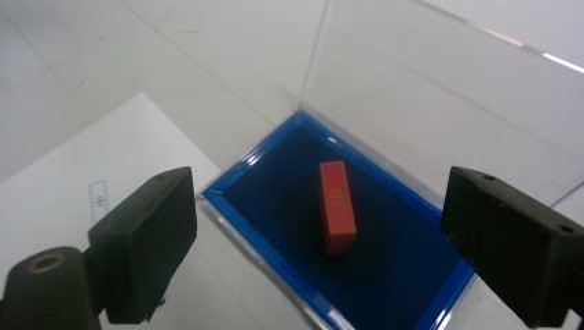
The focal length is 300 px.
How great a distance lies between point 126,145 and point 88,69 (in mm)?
98

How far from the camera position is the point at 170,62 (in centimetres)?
25.1

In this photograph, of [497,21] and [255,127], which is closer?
[255,127]

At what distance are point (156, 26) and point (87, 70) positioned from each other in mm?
72

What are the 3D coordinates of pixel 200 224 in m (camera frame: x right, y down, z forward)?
(-0.054, 0.035, 0.178)

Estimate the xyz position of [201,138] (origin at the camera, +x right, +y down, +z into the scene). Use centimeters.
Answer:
(-6.3, -1.9, 21.0)

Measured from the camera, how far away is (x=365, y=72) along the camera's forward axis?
0.754ft

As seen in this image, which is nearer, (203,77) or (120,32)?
(203,77)

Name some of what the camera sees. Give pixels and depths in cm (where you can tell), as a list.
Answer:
- see-through lid (441, 103)
- small red block (336, 206)
- blue tray (384, 274): 14.4 cm

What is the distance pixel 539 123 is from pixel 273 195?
18.5 cm

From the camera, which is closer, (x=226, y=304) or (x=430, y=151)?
(x=226, y=304)

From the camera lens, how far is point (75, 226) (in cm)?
18.3

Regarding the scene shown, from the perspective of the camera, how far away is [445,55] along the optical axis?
22.4 cm

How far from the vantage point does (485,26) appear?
25.8 cm

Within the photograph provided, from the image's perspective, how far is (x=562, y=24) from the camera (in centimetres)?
25.5

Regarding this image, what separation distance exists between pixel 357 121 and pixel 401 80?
2.03 inches

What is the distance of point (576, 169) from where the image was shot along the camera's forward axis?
0.181 metres

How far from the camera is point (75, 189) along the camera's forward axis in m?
0.196
